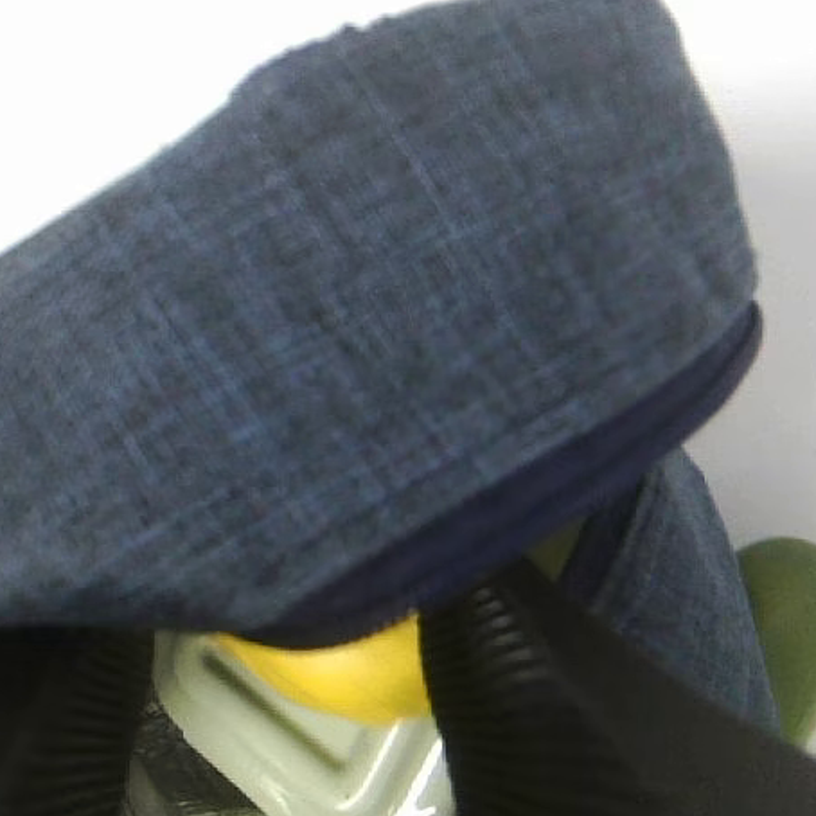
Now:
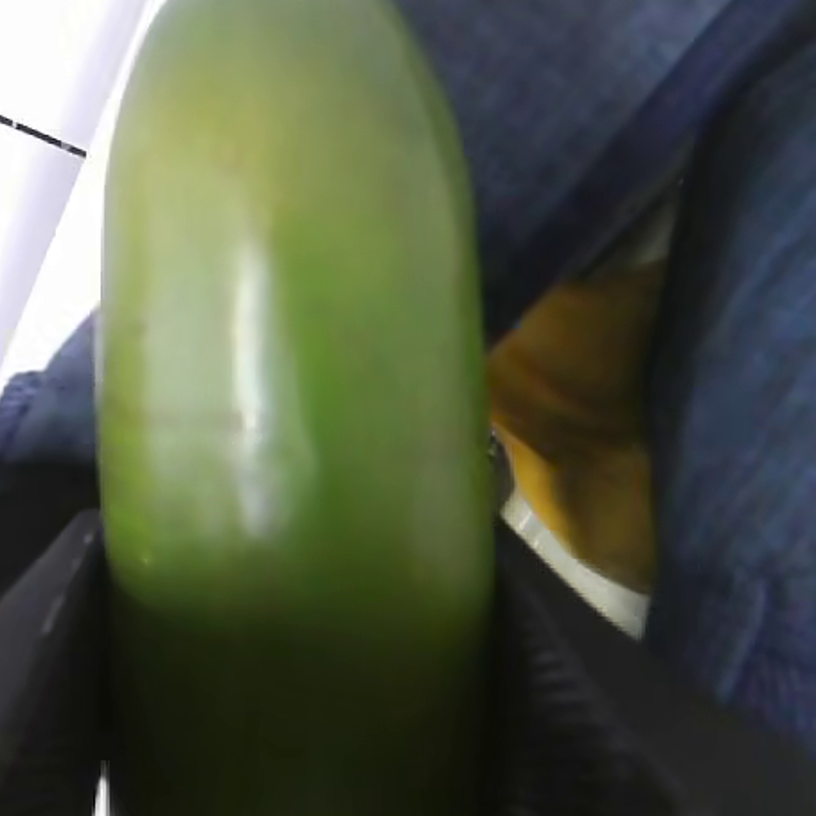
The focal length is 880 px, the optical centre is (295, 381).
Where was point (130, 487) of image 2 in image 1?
moved
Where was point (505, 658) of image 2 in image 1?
on the gripper
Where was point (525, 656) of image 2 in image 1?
on the gripper
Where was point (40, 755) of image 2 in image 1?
on the gripper
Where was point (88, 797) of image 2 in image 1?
on the gripper
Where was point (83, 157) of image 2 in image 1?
out of view
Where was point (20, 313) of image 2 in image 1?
out of view
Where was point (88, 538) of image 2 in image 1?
on the gripper
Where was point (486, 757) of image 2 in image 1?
on the gripper
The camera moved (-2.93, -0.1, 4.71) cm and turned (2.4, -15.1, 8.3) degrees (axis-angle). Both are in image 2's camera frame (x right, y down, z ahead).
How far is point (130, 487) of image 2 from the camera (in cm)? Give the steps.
Match in image 1: it moved, so can't triangulate
Depth by eye ≈ 9.1 cm
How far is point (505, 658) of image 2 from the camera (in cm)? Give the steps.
Match in image 1: it moves with the camera, so can't triangulate
Depth by eye ≈ 9.0 cm
